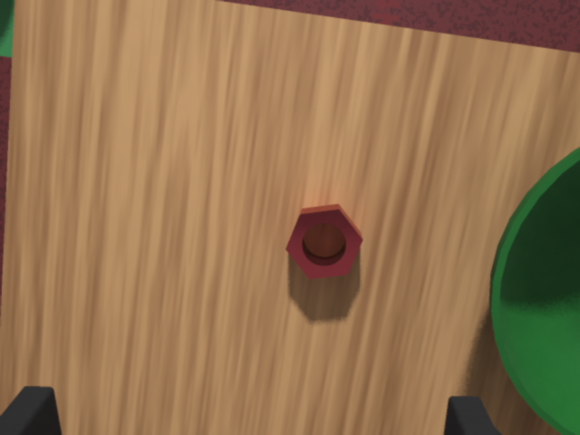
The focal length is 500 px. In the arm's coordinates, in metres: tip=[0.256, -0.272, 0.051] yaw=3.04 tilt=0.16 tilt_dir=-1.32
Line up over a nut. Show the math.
Nut: at (325, 263)
Going straight down, the gripper lands at: (294, 258)
Gap right in the picture ≈ 0.015 m
Gap up in the picture ≈ -0.003 m
Picture right, in the arm's axes = (cos(yaw), sin(yaw)) = (cos(3.04), sin(3.04)) = (-0.995, 0.101)
Picture up, in the arm's axes = (-sin(yaw), cos(yaw)) = (-0.101, -0.995)
Move = gap right × picture right + gap up × picture up = 0.015 × (-0.995, 0.101) + (-0.003) × (-0.101, -0.995) = (-0.015, 0.005) m
New position = tip + move = (0.256, -0.272) + (-0.015, 0.005) = (0.241, -0.267) m
Length of the move = √((-0.015)² + 0.005²) = 0.016 m
Lined up already (within 0.02 m)? 0.016 < 0.02, so yes
